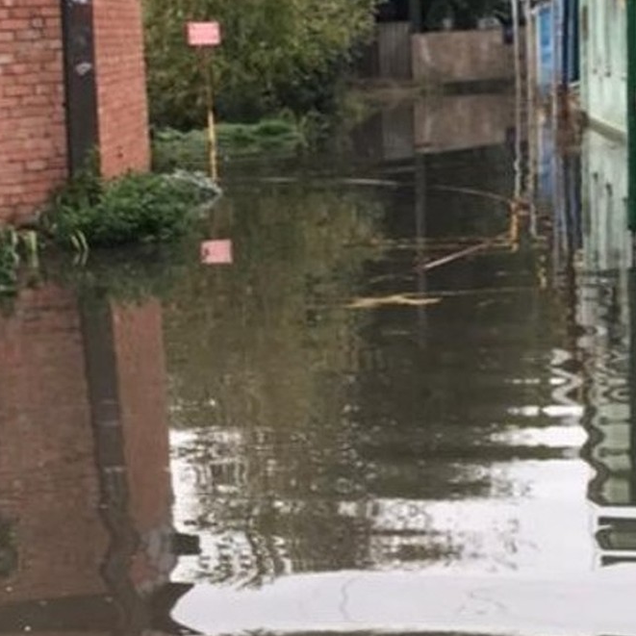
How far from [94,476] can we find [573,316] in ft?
13.3

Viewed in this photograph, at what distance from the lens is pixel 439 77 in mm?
47579

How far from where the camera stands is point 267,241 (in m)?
13.9

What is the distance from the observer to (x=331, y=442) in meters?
6.94

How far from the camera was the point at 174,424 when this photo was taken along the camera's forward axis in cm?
737

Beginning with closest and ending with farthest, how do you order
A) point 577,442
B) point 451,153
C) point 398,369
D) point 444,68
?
point 577,442 → point 398,369 → point 451,153 → point 444,68

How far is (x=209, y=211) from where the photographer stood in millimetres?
16671

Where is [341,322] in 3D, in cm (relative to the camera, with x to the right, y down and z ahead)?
(14, 3, 976)

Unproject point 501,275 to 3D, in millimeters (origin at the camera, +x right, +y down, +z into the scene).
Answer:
(1322, -305, 11352)

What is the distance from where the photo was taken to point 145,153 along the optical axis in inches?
680

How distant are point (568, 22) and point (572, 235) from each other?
16347 mm

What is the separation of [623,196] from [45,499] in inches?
412

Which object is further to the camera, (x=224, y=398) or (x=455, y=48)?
(x=455, y=48)

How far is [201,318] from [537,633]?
569cm

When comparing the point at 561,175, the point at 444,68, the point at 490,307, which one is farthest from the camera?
the point at 444,68

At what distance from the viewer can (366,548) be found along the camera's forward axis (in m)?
5.47

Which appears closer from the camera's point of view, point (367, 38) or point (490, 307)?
point (490, 307)

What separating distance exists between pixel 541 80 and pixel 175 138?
12.9m

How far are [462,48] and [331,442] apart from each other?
42899 mm

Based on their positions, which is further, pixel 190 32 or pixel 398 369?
pixel 190 32

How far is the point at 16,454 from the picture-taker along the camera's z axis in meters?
6.90

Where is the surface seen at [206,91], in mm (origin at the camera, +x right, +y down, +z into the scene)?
(-1893, -3836, 26624)

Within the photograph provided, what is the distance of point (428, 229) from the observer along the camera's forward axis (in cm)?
1427
